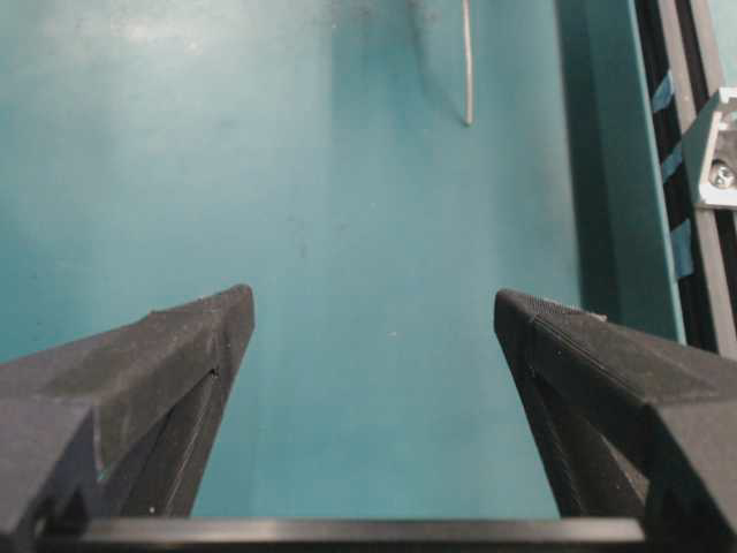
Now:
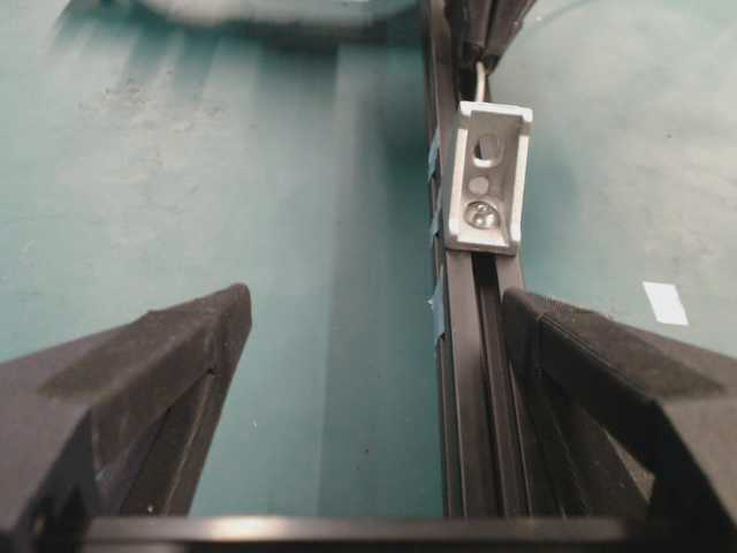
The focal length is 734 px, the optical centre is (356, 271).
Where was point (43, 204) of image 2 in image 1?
[319, 138]
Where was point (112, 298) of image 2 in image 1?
[402, 229]
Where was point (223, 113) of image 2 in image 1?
[442, 20]
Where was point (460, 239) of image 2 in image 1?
[707, 201]
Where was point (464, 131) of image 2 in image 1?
[720, 113]
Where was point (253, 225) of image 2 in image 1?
[495, 148]
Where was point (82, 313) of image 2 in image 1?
[384, 244]
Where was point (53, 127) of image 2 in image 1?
[300, 50]
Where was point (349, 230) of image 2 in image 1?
[575, 149]
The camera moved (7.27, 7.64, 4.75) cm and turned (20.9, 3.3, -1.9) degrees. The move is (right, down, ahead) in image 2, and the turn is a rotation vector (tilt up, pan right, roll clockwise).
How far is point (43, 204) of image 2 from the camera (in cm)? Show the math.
In image 1: (319, 138)
Lens distortion: small
Corrected for the turn = (319, 138) rotated by (-20.9, -3.3, 1.9) degrees = (276, 407)
Disparity in x = 276 - 43 = 233 px
Pixels from centre = 276 - 356 = -80 px
Depth = (focal length × move right - pixels from centre × move ahead) / disparity = (734 × 7.27 - (-80) × 4.75) / 233 = (5336.18 - (-380)) / 233 = 5716.18 / 233 = 24.5 cm
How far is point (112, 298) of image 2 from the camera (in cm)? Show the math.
In image 1: (402, 229)
Lens distortion: small
Corrected for the turn = (402, 229) rotated by (-20.9, -3.3, 1.9) degrees = (357, 505)
Disparity in x = 357 - 112 = 245 px
Pixels from centre = 357 - 356 = 1 px
Depth = (focal length × move right - pixels from centre × move ahead) / disparity = (734 × 7.27 - 1 × 4.75) / 245 = (5336.18 - 4.75) / 245 = 5331.43 / 245 = 21.8 cm
